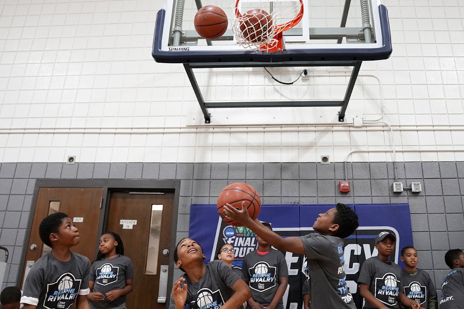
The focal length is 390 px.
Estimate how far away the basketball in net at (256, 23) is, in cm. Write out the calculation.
Edges: (256, 8), (256, 42)
Actual size ≈ 32.2 cm
Apparent size = 42 - 8 = 34 px
Distance from the camera = focal length × actual size / apparent size = 390 × 32.2 / 34 = 369.4 cm
